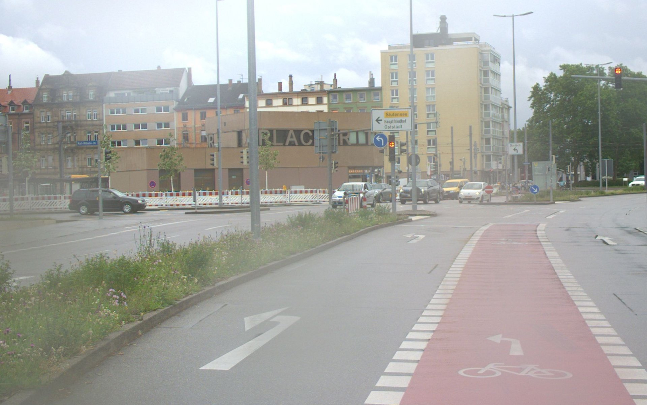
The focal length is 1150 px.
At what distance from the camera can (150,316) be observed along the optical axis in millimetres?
11912

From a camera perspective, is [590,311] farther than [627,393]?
Yes

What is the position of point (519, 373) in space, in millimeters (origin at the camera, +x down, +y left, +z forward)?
(1429, -1631, 9500)

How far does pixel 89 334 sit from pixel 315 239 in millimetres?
15886

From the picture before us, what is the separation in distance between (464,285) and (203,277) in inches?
165

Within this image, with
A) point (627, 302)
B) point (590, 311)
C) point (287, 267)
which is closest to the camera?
point (590, 311)

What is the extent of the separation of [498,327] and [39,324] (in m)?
4.90

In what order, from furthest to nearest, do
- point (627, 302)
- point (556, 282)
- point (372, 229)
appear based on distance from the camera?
point (372, 229) > point (556, 282) > point (627, 302)

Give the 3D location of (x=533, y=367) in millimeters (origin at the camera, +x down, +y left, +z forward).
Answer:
(1445, -1832, 9959)

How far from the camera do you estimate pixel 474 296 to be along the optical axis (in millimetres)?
16013

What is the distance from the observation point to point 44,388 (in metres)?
7.76

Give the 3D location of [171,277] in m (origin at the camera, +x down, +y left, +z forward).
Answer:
(1.11, 2.12, 16.35)

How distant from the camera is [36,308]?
462 inches

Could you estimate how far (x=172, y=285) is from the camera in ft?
48.5

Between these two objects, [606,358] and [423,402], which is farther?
[606,358]

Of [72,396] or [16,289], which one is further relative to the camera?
[16,289]

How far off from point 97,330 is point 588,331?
5192 millimetres

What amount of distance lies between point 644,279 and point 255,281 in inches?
245

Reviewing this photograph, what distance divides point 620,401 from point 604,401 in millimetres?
130

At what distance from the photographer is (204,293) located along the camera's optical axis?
48.7ft

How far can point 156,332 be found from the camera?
38.9ft

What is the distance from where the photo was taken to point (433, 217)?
4770 centimetres

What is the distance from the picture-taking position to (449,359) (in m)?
10.3
